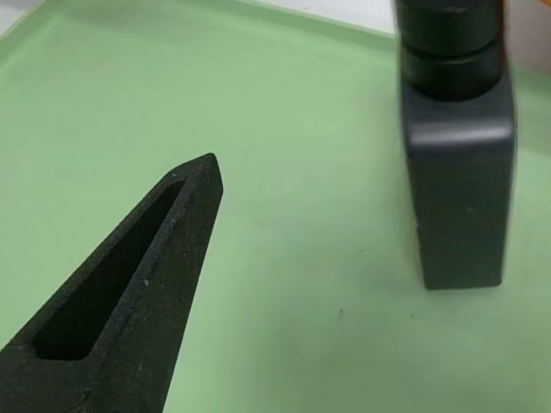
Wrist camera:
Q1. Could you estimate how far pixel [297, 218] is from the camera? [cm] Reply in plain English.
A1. Seen from the camera, pixel [297, 218] lies at a depth of 29.3 centimetres.

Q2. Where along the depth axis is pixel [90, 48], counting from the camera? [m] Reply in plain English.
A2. From the viewpoint of this photo, pixel [90, 48] is 0.400 metres away.

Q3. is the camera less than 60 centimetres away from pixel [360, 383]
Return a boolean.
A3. True

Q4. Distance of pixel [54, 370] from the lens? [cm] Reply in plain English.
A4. The estimated depth of pixel [54, 370] from the camera is 7.5 centimetres.

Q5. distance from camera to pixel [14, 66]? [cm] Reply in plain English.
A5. Relative to the camera, pixel [14, 66] sits at a depth of 40.7 centimetres.

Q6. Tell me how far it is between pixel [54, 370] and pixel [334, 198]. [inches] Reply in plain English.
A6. The vector from pixel [54, 370] to pixel [334, 198] has a length of 8.9 inches.

